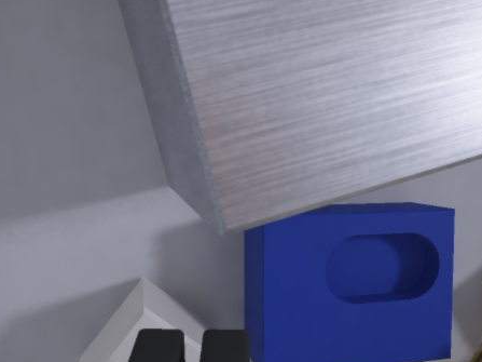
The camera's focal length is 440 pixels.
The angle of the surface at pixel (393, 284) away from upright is 90°.
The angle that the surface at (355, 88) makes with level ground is 0°.
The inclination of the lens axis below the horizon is 77°.
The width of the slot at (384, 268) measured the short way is 0.9 inches.
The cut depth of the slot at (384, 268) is 0.3 inches.
